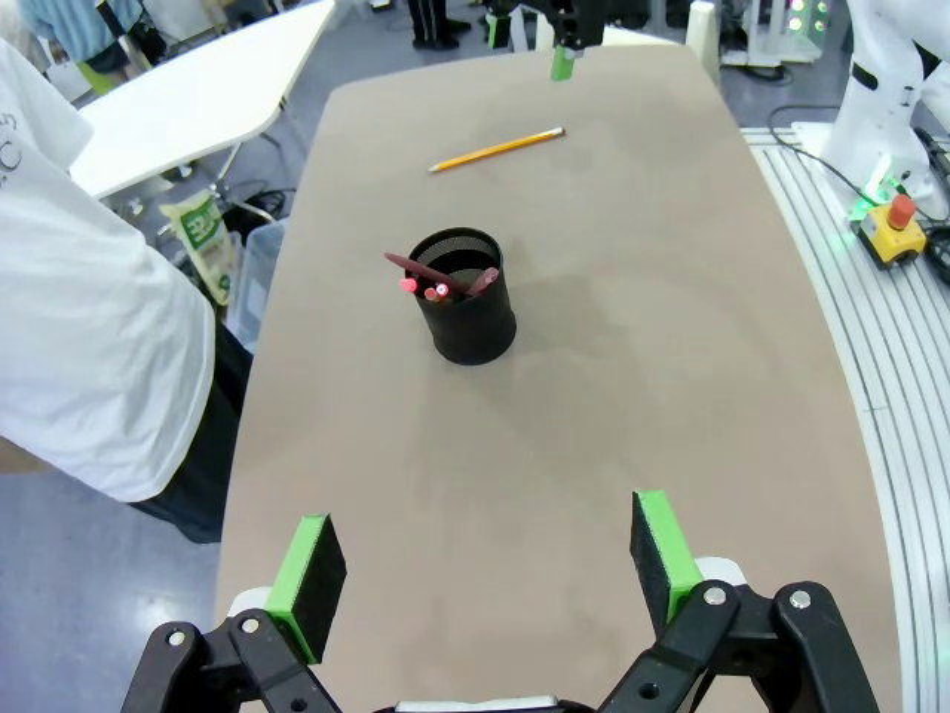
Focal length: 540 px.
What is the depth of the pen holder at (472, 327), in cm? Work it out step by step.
True size ~ 12.4 cm
Edge pixels: (440, 231), (492, 358)
Size in the image = sqrt((492 - 440)**2 + (358 - 231)**2) = 137 px
Distance = focal length * true size / size in the image = 540 * 12.4 / 137 = 48.9 cm
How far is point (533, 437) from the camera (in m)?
0.461
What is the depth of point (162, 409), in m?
0.615
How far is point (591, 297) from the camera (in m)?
0.519
